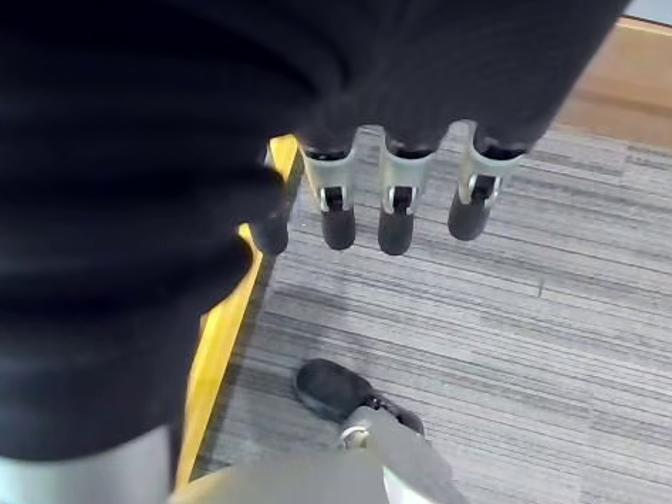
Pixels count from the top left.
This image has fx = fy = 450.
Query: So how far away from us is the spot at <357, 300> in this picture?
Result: 0.560 metres
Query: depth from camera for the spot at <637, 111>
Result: 0.528 metres
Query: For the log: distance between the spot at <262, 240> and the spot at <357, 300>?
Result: 0.380 metres
